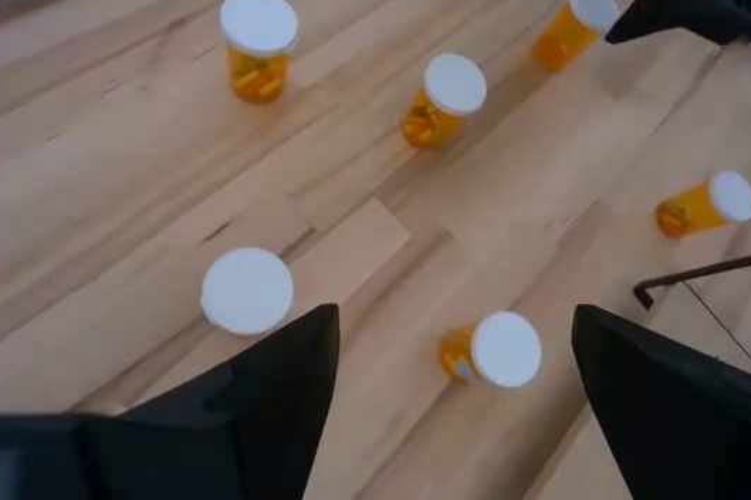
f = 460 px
**From this photo, how wide is the white cap near (246, 289)? Use a full sentence.**
The width across the white cap near (246, 289) works out to 4.4 cm.

